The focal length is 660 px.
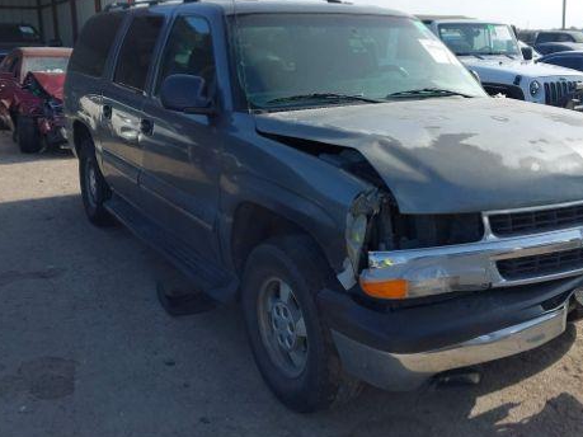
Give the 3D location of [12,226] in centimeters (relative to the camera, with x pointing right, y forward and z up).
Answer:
(-273, 653, -8)

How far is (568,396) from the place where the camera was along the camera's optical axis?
11.1ft

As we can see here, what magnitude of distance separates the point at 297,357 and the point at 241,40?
5.95 feet

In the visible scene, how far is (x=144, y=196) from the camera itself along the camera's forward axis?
190 inches

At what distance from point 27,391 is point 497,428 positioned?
2.40 metres

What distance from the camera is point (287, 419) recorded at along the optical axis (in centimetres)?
325

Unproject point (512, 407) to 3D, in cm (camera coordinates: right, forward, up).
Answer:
(111, 329, -94)

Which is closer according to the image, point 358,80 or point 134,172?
point 358,80

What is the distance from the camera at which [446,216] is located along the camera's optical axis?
2.68m

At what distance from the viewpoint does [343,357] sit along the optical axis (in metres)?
2.77

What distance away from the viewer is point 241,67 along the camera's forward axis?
12.0 feet

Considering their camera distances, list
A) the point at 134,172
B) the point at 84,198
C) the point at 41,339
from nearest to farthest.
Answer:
the point at 41,339, the point at 134,172, the point at 84,198

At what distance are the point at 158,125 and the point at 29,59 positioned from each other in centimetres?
781

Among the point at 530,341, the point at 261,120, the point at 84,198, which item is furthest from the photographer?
the point at 84,198

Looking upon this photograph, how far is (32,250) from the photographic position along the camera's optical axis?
19.0 feet

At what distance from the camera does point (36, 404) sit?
11.2 ft

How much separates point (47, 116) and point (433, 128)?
810 cm

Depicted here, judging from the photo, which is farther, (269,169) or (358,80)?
(358,80)

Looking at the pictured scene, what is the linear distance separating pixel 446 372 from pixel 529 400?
85 centimetres

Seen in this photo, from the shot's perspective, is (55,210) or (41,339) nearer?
(41,339)

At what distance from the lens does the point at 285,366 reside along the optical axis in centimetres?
335

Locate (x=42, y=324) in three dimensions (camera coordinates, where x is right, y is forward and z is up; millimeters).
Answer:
(-1607, 4343, -682)

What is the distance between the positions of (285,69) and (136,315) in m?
1.95
